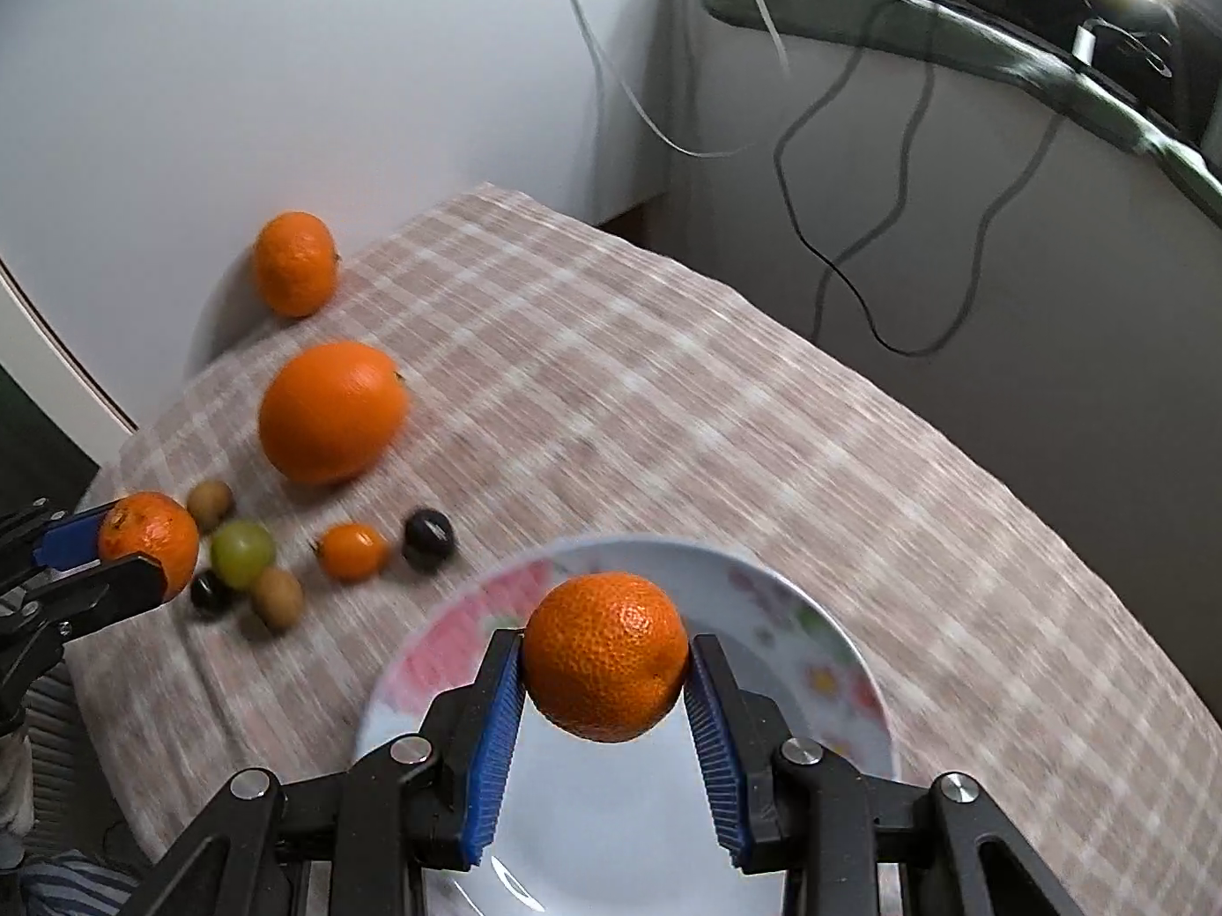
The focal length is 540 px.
narrower than 2.3 centimeters, the large orange @ (603, 644)?
A. No B. Yes
Answer: A. No
Between the large orange @ (603, 644) and the beige checked cloth @ (588, 385), which is at greater depth?
A. the beige checked cloth B. the large orange
Answer: A. the beige checked cloth
Measure the straight-line distance from the large orange @ (603, 644) to the dark fruit @ (431, 544).
A. 25.7 centimeters B. 13.1 centimeters
Answer: B. 13.1 centimeters
